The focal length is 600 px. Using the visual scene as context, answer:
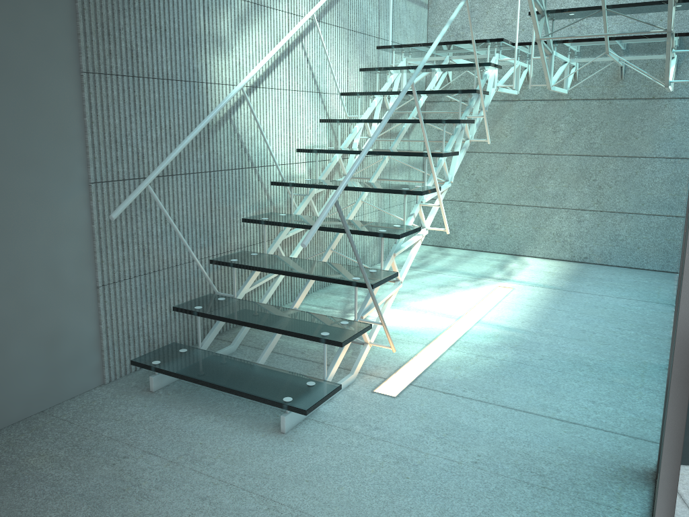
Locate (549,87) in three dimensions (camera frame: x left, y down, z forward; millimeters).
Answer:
(-1231, -905, 3583)

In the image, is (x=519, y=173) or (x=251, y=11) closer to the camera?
(x=251, y=11)

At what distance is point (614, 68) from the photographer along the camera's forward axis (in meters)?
4.22

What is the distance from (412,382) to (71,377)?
4.35 feet

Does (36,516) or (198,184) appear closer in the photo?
(36,516)

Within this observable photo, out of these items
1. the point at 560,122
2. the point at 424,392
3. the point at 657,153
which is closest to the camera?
the point at 424,392

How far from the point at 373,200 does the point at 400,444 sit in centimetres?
252

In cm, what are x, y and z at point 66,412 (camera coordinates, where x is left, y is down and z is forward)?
(100, 63, 216)

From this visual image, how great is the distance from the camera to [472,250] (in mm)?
4956

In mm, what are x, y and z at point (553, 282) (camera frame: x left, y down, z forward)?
(-1394, 297, 3979)

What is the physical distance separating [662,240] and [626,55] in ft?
4.36

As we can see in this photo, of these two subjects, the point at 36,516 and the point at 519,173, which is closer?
the point at 36,516

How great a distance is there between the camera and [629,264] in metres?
4.37

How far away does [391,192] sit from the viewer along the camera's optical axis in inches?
107

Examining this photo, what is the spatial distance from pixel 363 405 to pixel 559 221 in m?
2.92

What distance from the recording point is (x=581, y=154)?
442 centimetres

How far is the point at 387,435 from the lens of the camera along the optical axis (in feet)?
6.62

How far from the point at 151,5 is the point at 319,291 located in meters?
1.94

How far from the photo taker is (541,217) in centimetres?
463

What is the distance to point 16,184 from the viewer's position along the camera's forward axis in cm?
200

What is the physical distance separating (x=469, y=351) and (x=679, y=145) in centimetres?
247

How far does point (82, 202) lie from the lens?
87.9 inches

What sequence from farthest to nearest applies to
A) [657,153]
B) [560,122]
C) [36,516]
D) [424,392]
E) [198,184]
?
[560,122], [657,153], [198,184], [424,392], [36,516]
